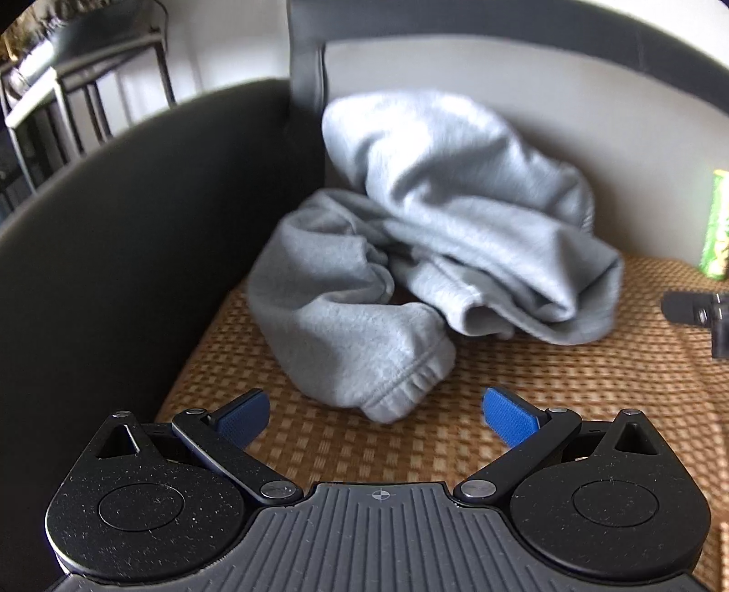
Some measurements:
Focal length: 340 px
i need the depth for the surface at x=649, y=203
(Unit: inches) 16.1in
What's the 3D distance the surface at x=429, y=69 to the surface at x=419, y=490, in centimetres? 51.6cm
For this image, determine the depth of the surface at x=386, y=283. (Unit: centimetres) 29.9cm
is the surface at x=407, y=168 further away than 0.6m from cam no
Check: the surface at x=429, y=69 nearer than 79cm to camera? yes
